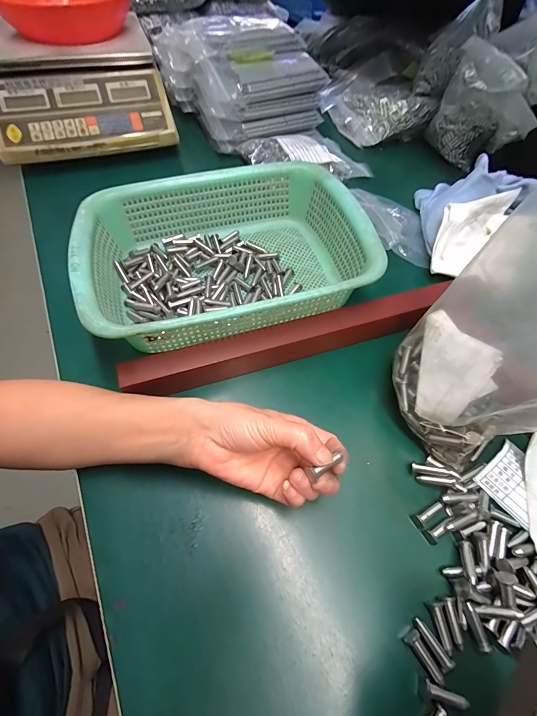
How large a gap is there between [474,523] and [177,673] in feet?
0.800

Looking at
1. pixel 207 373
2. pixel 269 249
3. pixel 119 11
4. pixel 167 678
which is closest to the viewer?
pixel 167 678

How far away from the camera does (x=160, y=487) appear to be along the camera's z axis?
10.66 inches

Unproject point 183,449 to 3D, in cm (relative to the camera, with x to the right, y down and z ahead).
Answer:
(-6.3, 6.8, 23.8)

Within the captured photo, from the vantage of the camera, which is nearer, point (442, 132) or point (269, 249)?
point (269, 249)

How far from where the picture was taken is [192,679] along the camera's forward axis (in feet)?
0.687

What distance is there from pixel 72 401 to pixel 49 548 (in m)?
0.265

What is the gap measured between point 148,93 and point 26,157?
0.684 feet

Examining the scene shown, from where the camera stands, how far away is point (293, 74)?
501mm

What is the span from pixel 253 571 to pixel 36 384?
0.234m

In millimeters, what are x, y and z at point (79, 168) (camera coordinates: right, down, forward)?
(-295, -297, 502)

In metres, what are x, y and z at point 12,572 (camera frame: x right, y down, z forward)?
(-0.278, 0.234, 0.349)

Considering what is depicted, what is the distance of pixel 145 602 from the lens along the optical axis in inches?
9.05

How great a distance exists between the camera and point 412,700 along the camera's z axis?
8.34 inches

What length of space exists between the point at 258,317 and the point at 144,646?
0.267 meters

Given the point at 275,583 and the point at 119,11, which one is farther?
the point at 119,11

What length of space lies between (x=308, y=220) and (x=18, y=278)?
1598 millimetres

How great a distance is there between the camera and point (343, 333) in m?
0.331

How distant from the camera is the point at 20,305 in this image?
149.0cm

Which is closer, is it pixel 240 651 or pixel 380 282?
pixel 240 651

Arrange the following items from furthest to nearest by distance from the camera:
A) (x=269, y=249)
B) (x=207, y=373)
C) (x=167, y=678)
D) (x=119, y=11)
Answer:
(x=119, y=11) > (x=269, y=249) > (x=207, y=373) > (x=167, y=678)

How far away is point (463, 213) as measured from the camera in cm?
38.4

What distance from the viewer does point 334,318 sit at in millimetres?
330
